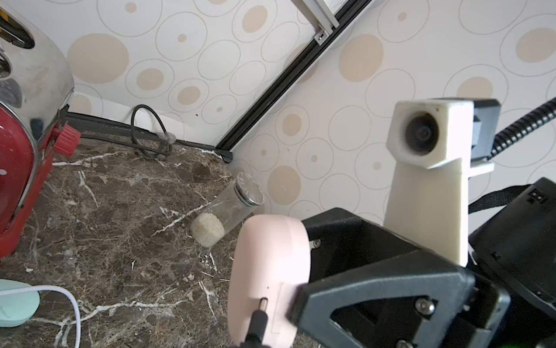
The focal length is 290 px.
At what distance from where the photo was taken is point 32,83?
25.7 cm

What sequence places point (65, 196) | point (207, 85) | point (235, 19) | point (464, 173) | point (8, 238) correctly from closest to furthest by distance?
point (464, 173), point (8, 238), point (65, 196), point (235, 19), point (207, 85)

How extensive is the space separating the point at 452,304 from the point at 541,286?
3.64 inches

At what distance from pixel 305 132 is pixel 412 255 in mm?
689

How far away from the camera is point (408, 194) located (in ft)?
0.621

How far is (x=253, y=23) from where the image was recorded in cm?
64.7

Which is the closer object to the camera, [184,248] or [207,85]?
[184,248]

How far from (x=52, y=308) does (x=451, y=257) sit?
40.8 cm

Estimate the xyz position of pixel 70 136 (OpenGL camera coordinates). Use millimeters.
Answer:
(-238, 40, -314)

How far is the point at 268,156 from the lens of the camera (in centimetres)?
87.2

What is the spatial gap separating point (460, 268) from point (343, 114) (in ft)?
2.179

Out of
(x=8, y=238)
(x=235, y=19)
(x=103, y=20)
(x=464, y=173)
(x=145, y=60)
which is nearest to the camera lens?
(x=464, y=173)

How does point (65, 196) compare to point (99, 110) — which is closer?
point (65, 196)

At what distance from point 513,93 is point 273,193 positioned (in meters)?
0.555

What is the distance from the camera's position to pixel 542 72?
610mm

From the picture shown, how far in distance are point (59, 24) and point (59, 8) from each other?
2.5 centimetres

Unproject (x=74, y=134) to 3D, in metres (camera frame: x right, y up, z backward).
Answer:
(-0.239, 0.043, -0.323)

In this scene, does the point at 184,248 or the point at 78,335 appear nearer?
the point at 78,335

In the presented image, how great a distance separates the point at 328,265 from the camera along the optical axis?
18.8cm

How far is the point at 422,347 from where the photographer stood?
141 millimetres

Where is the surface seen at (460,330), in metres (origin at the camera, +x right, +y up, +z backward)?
(0.086, -0.070, -0.145)

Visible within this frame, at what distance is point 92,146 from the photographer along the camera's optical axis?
51.3 centimetres

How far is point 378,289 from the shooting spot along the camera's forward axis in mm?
129
